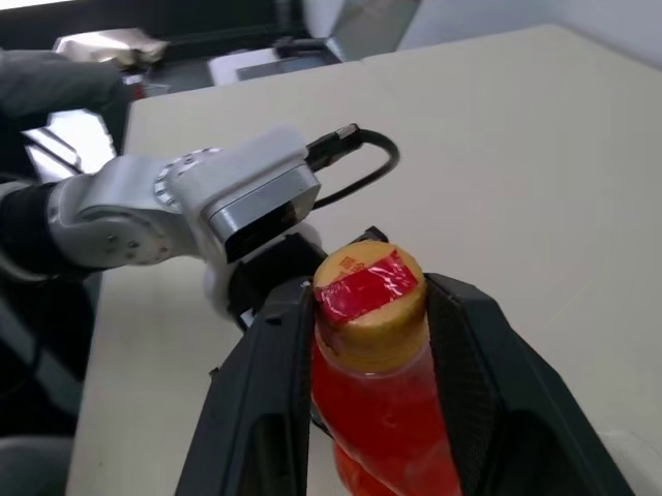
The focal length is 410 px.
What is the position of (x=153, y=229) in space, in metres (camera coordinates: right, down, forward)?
(-0.097, -0.010, 0.226)

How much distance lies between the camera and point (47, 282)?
27.5 cm

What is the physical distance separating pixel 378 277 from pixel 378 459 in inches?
2.00

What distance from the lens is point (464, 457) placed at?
2.88 inches

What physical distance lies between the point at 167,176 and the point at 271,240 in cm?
6.7

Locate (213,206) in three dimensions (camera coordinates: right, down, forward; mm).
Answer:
(-42, -15, 149)

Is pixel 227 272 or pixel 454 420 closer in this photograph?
pixel 454 420

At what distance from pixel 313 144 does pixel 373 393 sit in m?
0.110

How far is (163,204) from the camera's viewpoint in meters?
0.208

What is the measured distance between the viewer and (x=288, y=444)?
63 mm

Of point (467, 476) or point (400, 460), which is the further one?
point (400, 460)

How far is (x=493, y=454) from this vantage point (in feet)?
0.212

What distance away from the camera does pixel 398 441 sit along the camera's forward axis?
106 mm

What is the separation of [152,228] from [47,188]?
7.7cm

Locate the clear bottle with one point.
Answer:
(379, 414)

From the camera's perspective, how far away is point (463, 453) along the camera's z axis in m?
0.074

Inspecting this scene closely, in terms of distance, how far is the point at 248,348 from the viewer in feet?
0.231

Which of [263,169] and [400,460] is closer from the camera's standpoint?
[400,460]
